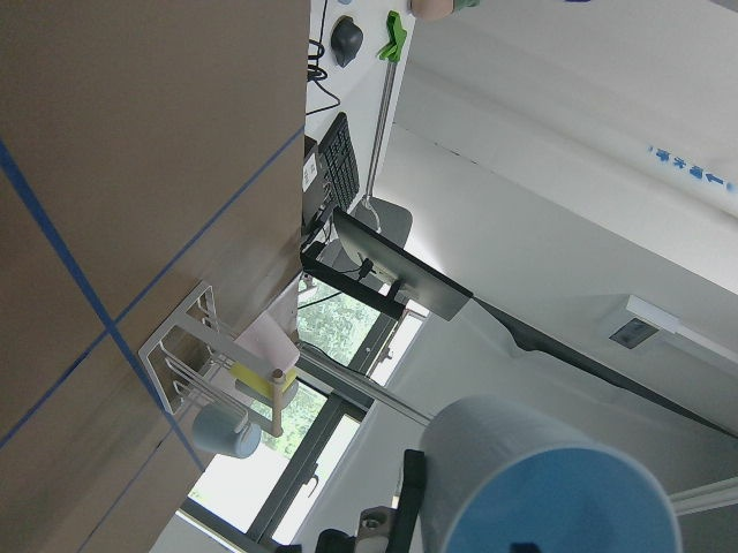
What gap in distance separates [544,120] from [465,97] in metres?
0.378

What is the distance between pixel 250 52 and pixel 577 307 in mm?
2471

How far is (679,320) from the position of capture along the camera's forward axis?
2.434 meters

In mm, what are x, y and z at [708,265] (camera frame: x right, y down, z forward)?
(1409, -59, 2225)

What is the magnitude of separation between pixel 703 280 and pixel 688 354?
1.726 ft

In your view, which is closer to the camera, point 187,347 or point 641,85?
point 187,347

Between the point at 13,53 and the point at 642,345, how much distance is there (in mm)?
2766

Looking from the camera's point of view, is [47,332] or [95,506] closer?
[47,332]

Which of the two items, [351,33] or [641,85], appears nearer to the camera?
[351,33]

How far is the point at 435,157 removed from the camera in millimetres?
2434

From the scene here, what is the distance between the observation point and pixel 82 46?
1.246ft

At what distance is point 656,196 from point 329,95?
72.75 inches

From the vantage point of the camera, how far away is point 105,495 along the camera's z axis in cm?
81.2

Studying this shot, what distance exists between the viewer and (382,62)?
129.1 cm

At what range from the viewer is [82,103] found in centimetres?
40.5

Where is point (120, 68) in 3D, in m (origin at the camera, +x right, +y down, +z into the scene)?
(-0.196, -0.167, 0.422)

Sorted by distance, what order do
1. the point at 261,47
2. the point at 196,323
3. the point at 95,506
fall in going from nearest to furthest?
the point at 261,47, the point at 196,323, the point at 95,506

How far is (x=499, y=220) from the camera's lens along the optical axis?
8.300ft

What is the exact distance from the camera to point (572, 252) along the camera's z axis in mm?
2449

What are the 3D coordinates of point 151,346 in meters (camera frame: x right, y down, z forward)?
(-0.280, 0.086, 0.690)

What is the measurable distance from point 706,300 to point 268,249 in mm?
2106

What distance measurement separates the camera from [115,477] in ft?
2.669

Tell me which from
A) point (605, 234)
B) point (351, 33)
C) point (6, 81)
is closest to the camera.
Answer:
point (6, 81)
